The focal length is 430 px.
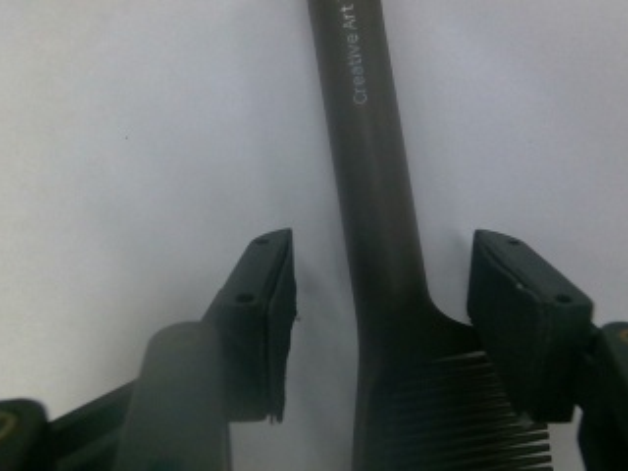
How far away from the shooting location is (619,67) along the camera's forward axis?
10.9cm

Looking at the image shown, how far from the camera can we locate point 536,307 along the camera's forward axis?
0.065m

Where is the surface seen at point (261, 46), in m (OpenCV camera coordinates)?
(-0.015, -0.055, 0.125)

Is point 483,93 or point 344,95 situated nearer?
point 344,95

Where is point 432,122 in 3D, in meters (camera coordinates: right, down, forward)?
(0.033, -0.031, 0.116)

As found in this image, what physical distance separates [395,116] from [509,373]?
0.185 feet

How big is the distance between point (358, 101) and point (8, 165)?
0.110 metres

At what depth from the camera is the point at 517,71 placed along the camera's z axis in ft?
0.372

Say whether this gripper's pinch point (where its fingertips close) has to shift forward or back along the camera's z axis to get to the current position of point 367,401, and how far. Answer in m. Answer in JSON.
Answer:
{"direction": "back", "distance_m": 0.022}

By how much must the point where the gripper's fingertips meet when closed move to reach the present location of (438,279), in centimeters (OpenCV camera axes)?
(1.7, 0.6, 0.2)

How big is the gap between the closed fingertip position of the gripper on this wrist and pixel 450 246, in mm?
20

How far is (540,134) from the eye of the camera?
112 mm

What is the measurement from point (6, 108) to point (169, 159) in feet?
0.179

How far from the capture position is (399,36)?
0.119 meters

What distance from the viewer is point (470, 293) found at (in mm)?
93

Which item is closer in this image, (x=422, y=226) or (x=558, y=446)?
(x=558, y=446)

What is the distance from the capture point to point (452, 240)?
0.113m

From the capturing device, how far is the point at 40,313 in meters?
0.130

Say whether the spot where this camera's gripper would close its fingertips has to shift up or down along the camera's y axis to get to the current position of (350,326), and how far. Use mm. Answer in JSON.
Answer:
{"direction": "down", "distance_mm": 19}

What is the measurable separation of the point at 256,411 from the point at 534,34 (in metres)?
0.118

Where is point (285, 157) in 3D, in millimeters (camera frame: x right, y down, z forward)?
(-8, -22, 121)

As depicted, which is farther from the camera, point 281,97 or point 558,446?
point 281,97

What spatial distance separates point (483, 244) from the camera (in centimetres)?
8.5

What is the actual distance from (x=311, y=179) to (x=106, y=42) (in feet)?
0.248

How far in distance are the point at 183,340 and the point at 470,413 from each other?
58 millimetres
